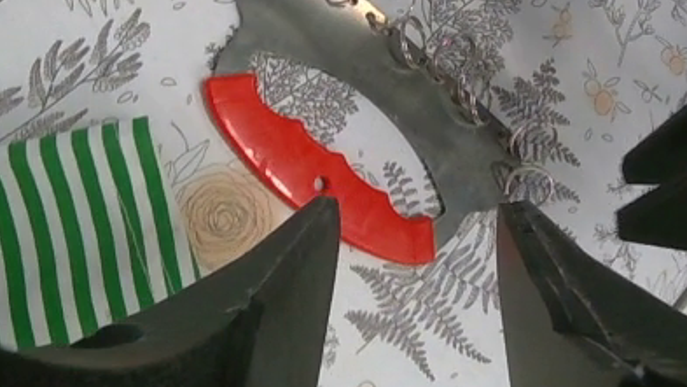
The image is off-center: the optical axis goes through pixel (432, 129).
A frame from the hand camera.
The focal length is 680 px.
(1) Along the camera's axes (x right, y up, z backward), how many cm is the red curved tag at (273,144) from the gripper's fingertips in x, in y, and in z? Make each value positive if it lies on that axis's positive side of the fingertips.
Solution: (-5.7, 1.2, -11.5)
